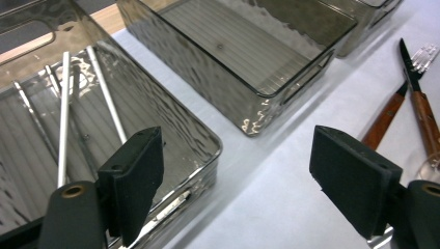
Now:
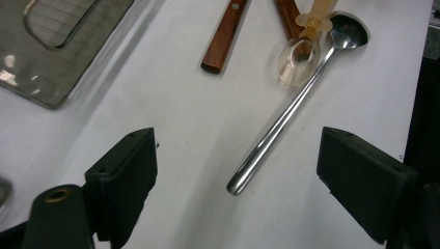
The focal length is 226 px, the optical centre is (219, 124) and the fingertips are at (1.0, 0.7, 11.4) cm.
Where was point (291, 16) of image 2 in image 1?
[434, 134]
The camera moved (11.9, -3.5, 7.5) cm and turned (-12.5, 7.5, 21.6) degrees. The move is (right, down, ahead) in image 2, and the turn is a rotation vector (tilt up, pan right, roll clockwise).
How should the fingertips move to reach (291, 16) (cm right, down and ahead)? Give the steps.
In image 1: (434, 134)
Lens distortion: small
Without the rotation = (434, 134) rotated by (12.5, -7.5, -21.6) degrees = (374, 16)
Parallax in x = 374 − 291 = 83 px
Pixels from centre = 374 − 219 = 155 px
Depth = (focal length × move right − pixels from centre × move ahead) ÷ parallax = (226 × 11.9 − 155 × 7.5) ÷ 83 = (2689.4 − 1162.5) ÷ 83 = 1526.9 ÷ 83 = 18.4 cm
Right of the camera = (x − centre x) × depth ÷ focal length = (291 − 219) × 18.4 ÷ 226 = 5.9 cm
Down from the camera = (y − centre y) × depth ÷ focal length = (16 − 124) × 18.4 ÷ 226 = -8.8 cm
From the fingertips = (right, down, depth) − fingertips = (5.9, -8.8, 18.4) − (1.0, 0.7, 11.4) = (4.9, -9.5, 7.0) cm
Is that point where the fingertips would close? no
